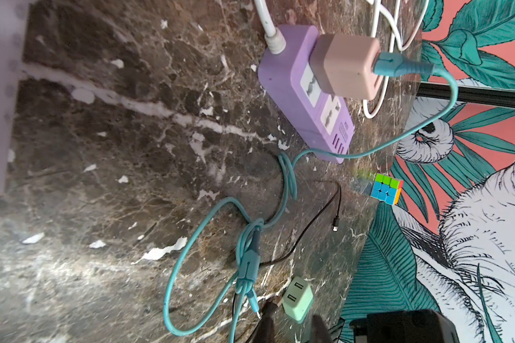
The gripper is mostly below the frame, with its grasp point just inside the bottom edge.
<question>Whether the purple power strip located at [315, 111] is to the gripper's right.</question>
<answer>Yep.</answer>
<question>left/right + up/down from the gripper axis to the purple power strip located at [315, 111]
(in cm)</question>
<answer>2.3cm right, then 3.9cm up.</answer>
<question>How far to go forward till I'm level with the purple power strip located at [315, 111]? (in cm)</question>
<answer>About 16.8cm.</answer>
